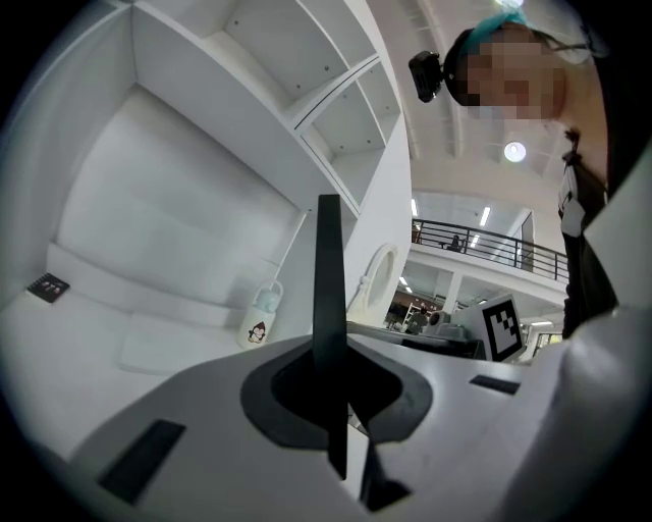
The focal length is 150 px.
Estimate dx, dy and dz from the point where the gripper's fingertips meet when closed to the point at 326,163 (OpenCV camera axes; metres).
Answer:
(-0.011, -0.263, 0.192)

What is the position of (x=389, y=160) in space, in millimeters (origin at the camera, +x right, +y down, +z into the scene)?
(474, -769, 1019)

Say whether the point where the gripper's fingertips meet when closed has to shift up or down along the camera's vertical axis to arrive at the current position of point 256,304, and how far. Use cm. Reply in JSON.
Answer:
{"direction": "down", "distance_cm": 7.1}

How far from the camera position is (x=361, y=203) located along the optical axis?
0.439 metres

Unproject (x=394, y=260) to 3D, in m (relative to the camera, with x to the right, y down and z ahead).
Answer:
(0.658, 0.002, 1.449)

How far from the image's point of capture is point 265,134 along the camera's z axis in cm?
24.0

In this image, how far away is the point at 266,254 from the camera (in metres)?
0.535

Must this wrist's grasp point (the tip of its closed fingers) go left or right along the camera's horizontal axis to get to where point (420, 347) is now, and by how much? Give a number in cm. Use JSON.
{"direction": "right", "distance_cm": 7.1}

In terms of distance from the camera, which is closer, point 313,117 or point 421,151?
point 313,117

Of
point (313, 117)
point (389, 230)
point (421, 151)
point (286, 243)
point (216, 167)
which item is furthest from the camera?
point (421, 151)

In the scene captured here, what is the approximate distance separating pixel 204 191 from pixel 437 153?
5.833m

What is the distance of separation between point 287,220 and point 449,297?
3.768 m

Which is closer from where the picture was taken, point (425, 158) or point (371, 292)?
point (371, 292)

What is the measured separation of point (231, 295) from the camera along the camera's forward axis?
0.464m

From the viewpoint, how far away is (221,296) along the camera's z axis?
1.434ft

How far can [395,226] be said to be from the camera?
4.686ft

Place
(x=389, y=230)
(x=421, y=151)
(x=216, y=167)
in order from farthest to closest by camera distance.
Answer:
1. (x=421, y=151)
2. (x=389, y=230)
3. (x=216, y=167)

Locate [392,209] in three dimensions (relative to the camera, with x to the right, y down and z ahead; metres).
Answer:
(0.569, -0.448, 1.262)

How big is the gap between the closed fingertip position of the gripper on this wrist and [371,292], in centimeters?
139.6

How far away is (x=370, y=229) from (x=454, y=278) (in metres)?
3.242

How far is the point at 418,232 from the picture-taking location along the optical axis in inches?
156.69

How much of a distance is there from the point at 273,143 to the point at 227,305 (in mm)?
495

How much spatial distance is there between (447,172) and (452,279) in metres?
3.203

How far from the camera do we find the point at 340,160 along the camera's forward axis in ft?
1.906

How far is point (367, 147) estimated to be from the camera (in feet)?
1.661

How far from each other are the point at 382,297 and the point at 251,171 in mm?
1468

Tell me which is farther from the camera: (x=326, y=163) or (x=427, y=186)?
(x=427, y=186)
